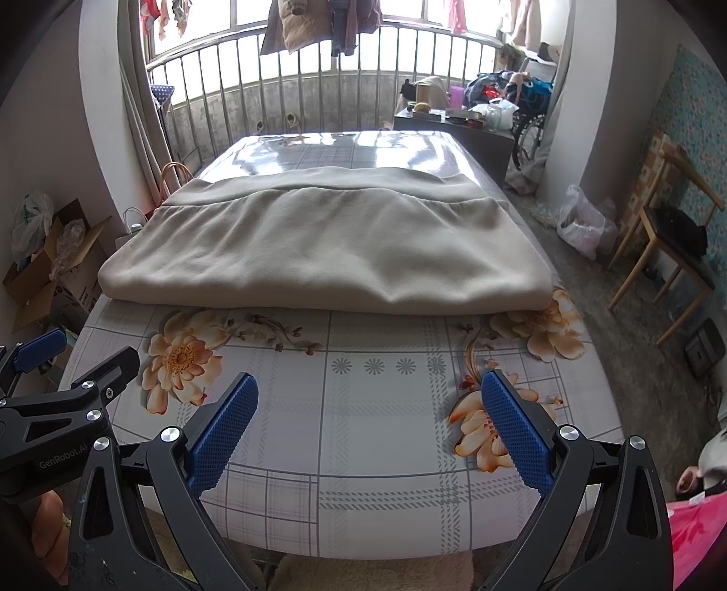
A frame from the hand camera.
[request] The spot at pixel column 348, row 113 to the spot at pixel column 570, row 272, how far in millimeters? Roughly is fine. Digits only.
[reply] 1910
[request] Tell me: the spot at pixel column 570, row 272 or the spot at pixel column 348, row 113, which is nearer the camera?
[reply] spot at pixel column 570, row 272
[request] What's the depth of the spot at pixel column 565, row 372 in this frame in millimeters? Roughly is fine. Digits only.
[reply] 200
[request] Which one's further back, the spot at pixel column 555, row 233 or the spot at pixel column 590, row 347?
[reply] spot at pixel column 555, row 233
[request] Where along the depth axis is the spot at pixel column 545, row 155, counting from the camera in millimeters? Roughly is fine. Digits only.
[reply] 1232
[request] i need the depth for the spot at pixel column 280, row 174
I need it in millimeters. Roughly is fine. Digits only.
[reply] 349
